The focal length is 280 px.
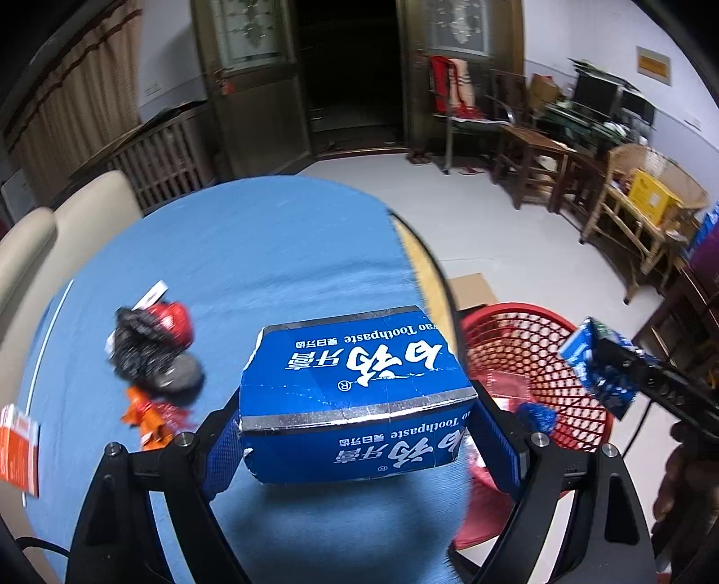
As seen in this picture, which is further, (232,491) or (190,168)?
(190,168)

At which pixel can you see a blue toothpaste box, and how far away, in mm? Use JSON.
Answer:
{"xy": [355, 395], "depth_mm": 94}

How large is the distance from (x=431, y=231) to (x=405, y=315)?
1.40 metres

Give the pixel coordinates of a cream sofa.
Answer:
(50, 243)

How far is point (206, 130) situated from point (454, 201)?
1.85 metres

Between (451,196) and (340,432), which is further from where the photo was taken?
(451,196)

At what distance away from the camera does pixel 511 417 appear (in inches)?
3.15

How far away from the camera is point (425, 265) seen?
1.011ft

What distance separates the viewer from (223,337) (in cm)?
26.5

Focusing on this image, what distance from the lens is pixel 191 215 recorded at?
480 millimetres

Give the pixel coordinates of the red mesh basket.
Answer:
(552, 368)

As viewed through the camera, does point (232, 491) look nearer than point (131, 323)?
Yes

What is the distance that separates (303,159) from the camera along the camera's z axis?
2.13 meters

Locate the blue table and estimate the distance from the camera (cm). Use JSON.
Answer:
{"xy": [252, 252], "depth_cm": 35.8}

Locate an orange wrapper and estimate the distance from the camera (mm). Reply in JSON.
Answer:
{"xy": [148, 413], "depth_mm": 182}

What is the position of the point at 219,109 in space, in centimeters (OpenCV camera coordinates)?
(-85.6, -122.1, 119.9)

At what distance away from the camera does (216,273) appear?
335mm

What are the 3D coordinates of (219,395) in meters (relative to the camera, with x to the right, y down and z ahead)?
(-0.128, 0.079, 0.221)

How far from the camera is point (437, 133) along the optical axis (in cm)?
205.8

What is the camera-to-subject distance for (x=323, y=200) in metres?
0.44

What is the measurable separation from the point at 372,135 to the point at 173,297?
3.13 meters

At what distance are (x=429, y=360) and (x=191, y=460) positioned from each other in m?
0.09
